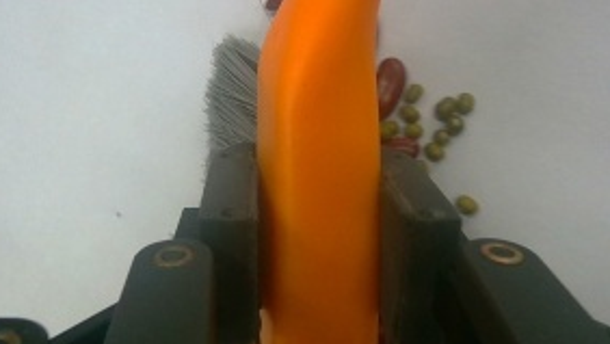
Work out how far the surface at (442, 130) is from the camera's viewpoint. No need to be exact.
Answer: approx. 0.13 m
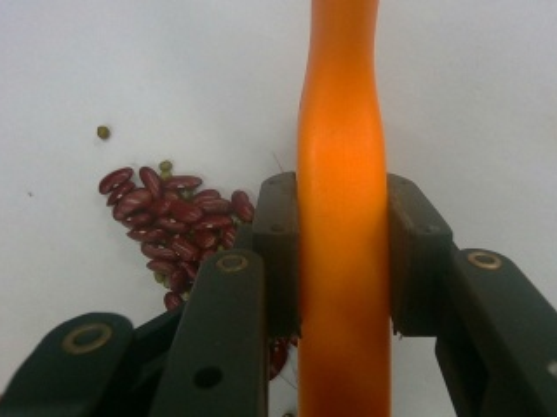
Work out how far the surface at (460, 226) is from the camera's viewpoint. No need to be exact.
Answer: approx. 0.16 m
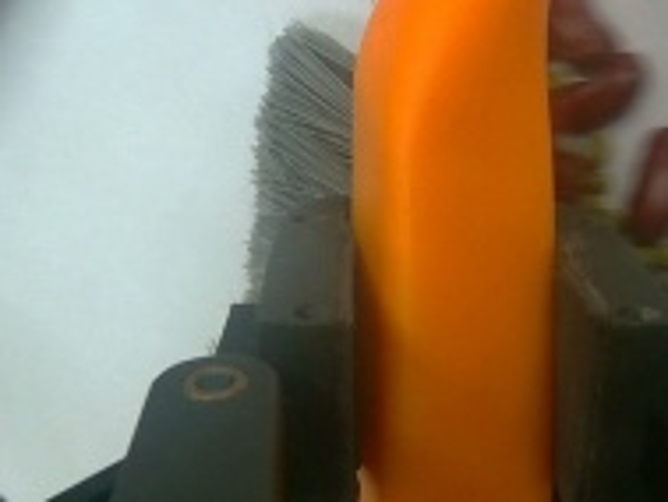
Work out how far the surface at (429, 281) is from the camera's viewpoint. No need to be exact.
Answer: approx. 0.08 m
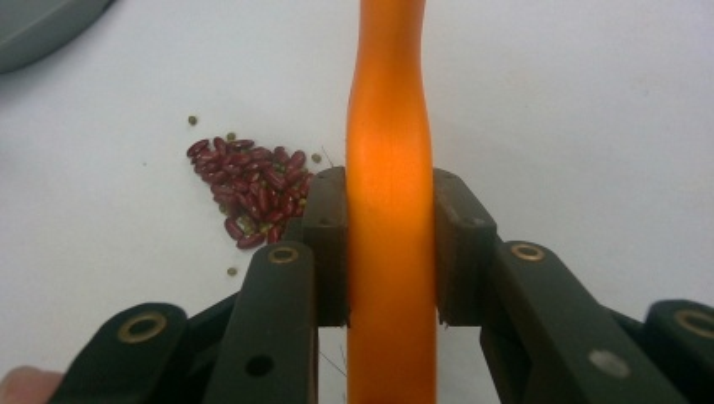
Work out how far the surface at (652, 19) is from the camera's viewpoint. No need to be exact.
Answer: approx. 0.21 m
